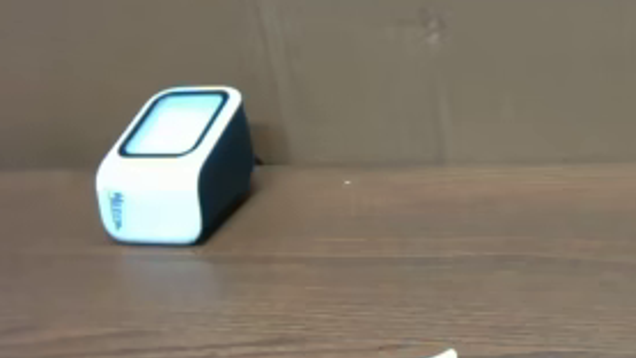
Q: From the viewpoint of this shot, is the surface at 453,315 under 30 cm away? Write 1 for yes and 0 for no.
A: 0
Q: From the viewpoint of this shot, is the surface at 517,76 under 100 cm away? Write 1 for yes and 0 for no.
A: 1
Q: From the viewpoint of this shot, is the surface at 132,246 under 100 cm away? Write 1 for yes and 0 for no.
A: 1
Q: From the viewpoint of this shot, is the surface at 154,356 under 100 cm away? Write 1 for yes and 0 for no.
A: 1
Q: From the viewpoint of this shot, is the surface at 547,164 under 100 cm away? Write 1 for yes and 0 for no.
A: 1
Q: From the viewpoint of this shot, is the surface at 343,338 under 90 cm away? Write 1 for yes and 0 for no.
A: 1
